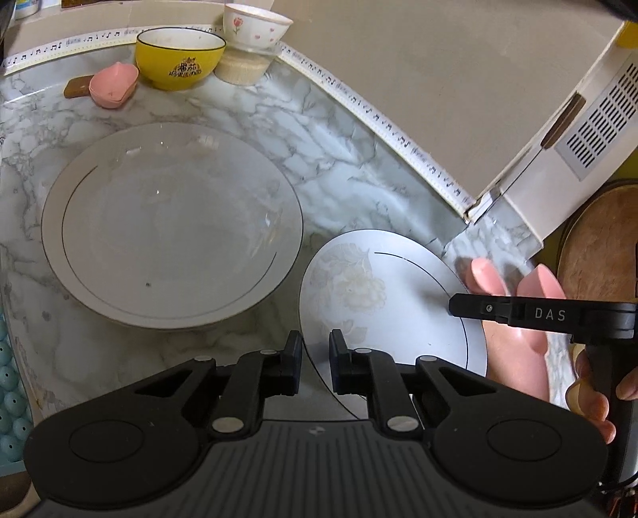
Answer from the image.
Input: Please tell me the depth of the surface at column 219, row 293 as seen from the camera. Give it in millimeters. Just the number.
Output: 199
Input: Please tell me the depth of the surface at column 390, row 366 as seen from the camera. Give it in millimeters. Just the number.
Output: 90
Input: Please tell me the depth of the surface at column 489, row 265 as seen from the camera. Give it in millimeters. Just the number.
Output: 372
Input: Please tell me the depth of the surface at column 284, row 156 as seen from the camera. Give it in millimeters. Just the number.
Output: 341
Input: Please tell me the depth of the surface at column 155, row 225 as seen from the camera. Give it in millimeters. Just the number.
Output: 210
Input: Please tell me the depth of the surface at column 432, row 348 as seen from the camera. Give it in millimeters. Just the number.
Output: 191
